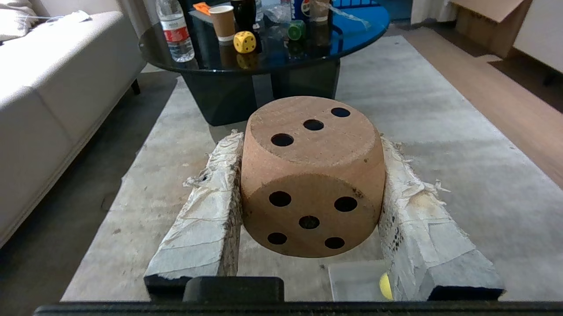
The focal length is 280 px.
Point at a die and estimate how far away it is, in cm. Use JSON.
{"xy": [245, 38], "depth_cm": 82.1}
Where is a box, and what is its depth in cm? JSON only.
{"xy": [489, 18], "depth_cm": 156.8}
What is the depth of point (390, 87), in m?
1.477
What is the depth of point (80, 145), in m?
1.068
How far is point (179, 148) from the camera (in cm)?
124.4
